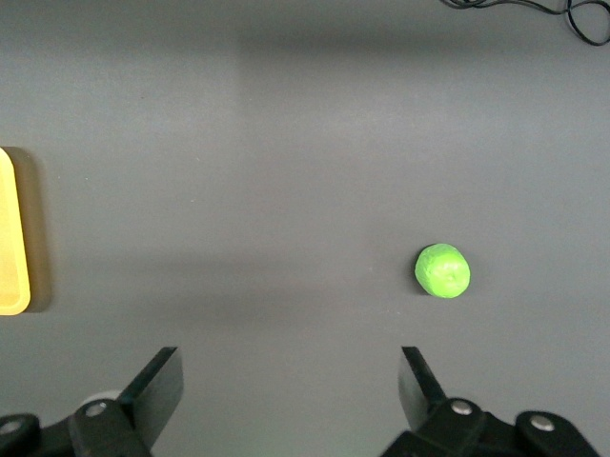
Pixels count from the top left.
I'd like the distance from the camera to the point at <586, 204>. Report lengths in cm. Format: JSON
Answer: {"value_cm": 54.4}
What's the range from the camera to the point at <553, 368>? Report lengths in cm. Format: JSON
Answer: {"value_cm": 59.7}
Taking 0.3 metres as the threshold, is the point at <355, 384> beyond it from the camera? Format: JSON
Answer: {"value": true}
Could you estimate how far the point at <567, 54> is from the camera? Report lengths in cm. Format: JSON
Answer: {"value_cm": 50.7}
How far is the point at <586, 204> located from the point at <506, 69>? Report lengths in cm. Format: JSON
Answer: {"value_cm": 23.4}
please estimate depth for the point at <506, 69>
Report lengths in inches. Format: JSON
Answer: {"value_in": 20.1}
